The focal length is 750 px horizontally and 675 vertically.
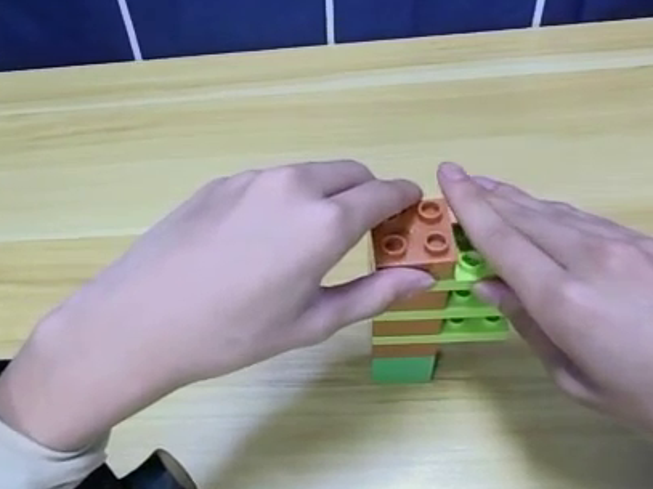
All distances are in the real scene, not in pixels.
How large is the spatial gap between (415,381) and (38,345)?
8.94 inches

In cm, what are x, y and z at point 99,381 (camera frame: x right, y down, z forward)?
(-7.4, 5.0, 23.8)

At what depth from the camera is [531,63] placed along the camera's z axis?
562 mm

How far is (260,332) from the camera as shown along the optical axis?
0.246 m

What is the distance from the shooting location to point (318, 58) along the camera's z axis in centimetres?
58.0

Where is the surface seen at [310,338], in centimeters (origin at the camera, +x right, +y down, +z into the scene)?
(-0.6, 3.7, 26.4)

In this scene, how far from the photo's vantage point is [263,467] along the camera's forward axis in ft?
1.288

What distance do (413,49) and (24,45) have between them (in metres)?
0.307

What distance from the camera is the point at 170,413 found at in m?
0.398

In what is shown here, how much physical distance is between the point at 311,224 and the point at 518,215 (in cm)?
10.0

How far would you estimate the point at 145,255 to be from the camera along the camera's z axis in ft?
0.813

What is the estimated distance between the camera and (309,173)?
0.829ft

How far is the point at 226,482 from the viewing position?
0.387 meters

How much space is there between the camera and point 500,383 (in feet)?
1.355

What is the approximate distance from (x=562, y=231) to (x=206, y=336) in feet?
0.450

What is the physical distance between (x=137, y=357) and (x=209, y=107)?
0.352 metres

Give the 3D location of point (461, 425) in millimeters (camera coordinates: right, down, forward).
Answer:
(71, 107, 407)
